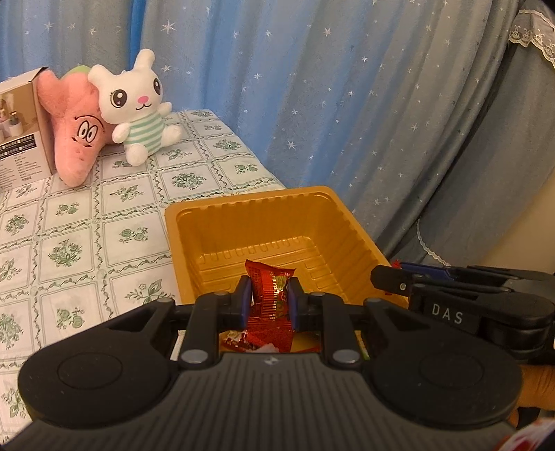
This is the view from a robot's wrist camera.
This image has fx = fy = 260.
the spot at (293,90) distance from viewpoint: 26.7 inches
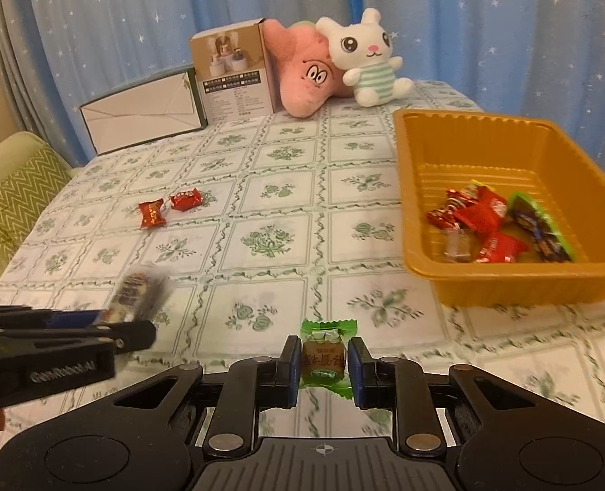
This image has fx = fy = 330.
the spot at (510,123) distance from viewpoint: 13.1 inches
